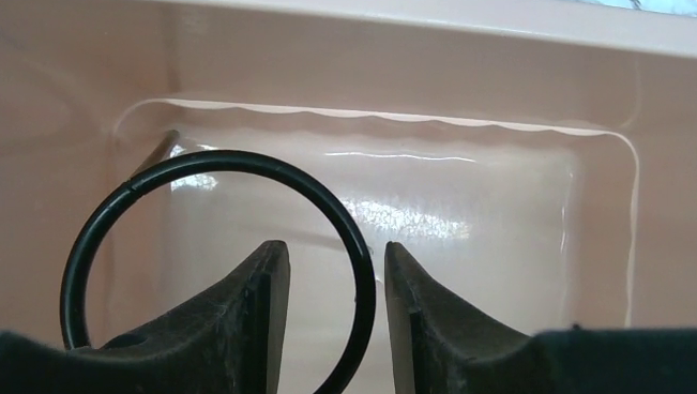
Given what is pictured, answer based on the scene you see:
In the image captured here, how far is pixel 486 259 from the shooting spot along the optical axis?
0.265m

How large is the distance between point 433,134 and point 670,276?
13.5 cm

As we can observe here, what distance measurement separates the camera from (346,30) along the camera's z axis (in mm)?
115

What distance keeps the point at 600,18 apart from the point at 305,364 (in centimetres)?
20.9

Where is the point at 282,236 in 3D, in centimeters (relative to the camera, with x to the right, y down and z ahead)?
(-3.5, 2.1, 24.5)

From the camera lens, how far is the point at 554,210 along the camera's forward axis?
0.271 metres

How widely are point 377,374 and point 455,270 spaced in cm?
7.2

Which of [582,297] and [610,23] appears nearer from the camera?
[610,23]

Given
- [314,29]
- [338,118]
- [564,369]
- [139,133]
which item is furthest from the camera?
[338,118]

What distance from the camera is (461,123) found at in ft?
0.790

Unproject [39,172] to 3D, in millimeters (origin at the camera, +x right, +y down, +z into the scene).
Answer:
(-94, -7, 140)

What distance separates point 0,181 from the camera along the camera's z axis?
0.398 feet

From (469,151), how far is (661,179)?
94mm

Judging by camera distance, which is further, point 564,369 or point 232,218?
point 232,218

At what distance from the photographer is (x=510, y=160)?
261 mm

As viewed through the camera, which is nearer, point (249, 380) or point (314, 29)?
point (249, 380)

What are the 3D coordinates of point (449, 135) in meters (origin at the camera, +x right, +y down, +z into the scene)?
(0.054, -0.033, 0.248)

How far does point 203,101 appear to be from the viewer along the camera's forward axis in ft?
0.698

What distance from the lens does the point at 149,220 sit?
0.764 feet

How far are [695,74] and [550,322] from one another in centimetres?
18.2

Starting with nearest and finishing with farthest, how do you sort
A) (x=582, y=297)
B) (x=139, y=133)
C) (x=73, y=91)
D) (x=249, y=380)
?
1. (x=249, y=380)
2. (x=73, y=91)
3. (x=139, y=133)
4. (x=582, y=297)

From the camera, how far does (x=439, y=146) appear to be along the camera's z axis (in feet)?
0.828

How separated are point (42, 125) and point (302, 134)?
12.3 cm
